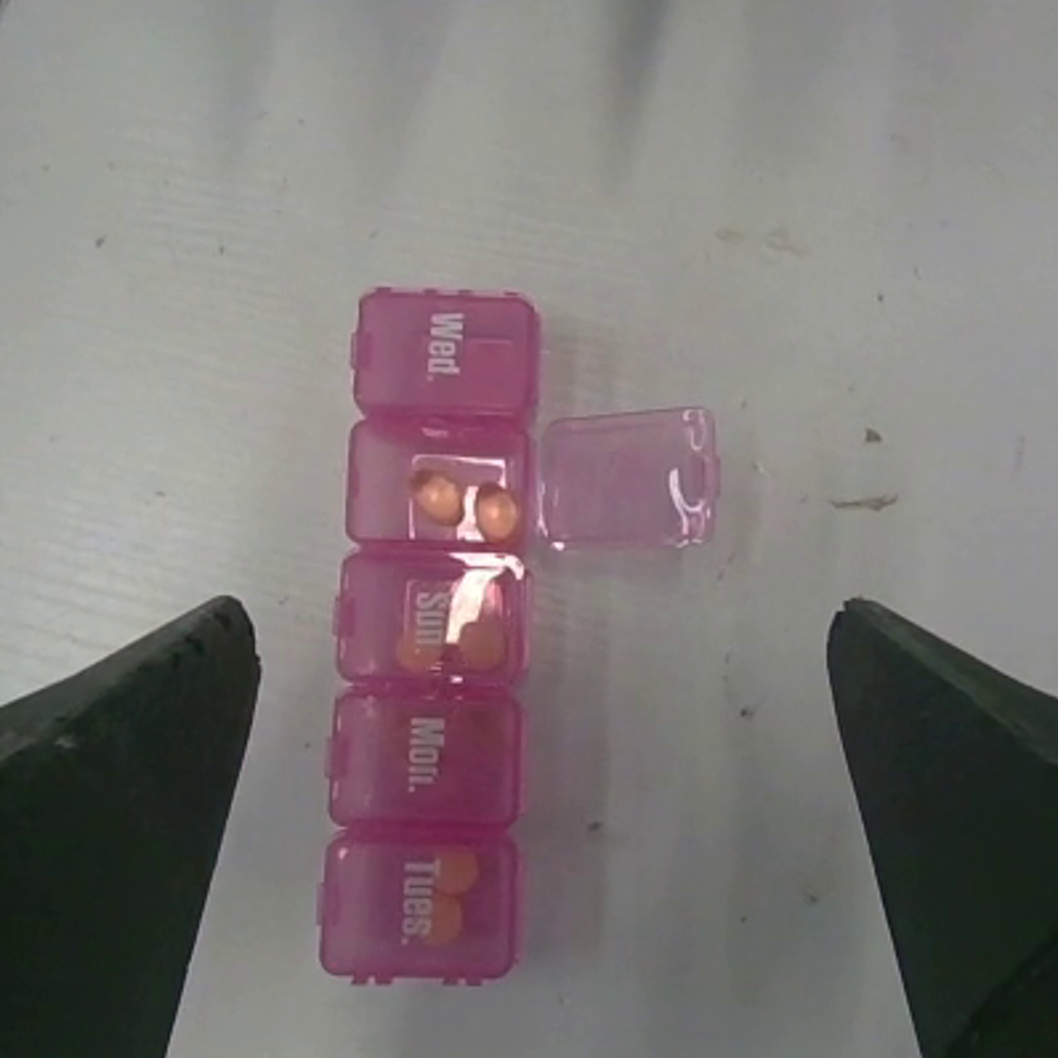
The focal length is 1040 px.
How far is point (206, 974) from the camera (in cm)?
22.0
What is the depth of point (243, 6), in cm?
25.9
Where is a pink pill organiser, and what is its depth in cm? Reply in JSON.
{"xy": [453, 493], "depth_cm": 22.0}
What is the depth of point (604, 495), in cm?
21.7
